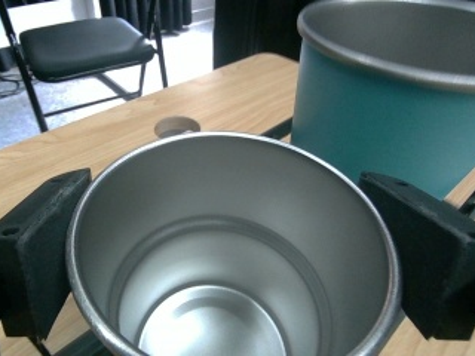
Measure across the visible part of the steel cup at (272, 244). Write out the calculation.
Actual size ≈ 7.5 cm
Opposite edges: (67, 244), (392, 244)
Size in pixels = 392 - 67 = 325 px
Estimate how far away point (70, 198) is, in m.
0.083
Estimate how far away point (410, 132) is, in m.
0.100
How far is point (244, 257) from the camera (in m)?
0.114
